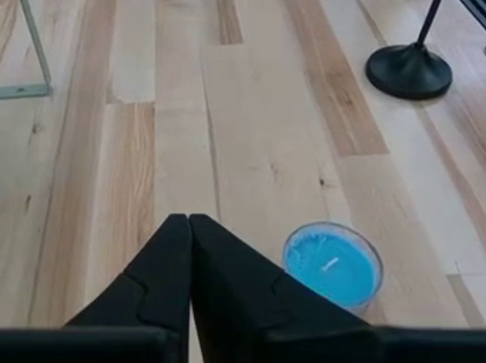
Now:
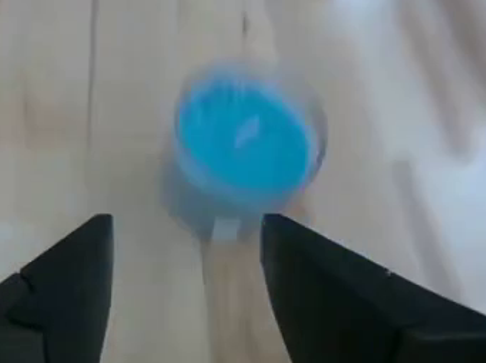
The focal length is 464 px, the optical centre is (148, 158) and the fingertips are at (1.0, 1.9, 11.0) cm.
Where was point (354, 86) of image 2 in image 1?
[410, 221]
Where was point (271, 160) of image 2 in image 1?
[349, 282]
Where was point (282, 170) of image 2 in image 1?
[358, 287]
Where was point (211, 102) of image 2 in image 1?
[305, 248]
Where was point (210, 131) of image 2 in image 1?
[306, 265]
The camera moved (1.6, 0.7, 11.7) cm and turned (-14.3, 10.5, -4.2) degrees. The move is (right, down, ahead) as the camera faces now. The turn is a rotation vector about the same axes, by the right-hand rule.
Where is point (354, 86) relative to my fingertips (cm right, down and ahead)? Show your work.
Match in image 1: (410, 221)
Lens distortion: small
Corrected for the turn = (410, 221) rotated by (14.3, -10.5, 4.2) degrees = (305, 118)
Disparity in x = 305 - 354 = -49 px
Pixels from centre = 305 - 148 = 157 px
Depth = (focal length * move right - pixels from centre * move ahead) / disparity = (464 * 1.6 - 157 * 11.7) / (-49) = (742.4 - 1836.9) / (-49) = -1094.5 / (-49) = 22.3 cm
Right of the camera = (x - centre x) * depth / focal length = (354 - 148) * 22.3 / 464 = 9.9 cm
Down from the camera = (y - centre y) * depth / focal length = (86 - 158) * 22.3 / 464 = -3.5 cm
From the fingertips = (right, down, depth) - fingertips = (9.9, -3.5, 22.3) - (1.0, 1.9, 11.0) = (8.9, -5.4, 11.3) cm
Between the fingers? no
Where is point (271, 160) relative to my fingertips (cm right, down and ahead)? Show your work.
Match in image 1: (349, 282)
Lens distortion: small, but there's too little parallax to triangulate reliably
Depth: about 16.1 cm
Right of the camera = (x - centre x) * depth / focal length = (271 - 148) * 16.1 / 464 = 4.3 cm
Down from the camera = (y - centre y) * depth / focal length = (160 - 158) * 16.1 / 464 = 0.1 cm
From the fingertips = (right, down, depth) - fingertips = (4.3, 0.1, 16.1) - (1.0, 1.9, 11.0) = (3.3, -1.8, 5.1) cm
Between the fingers? no
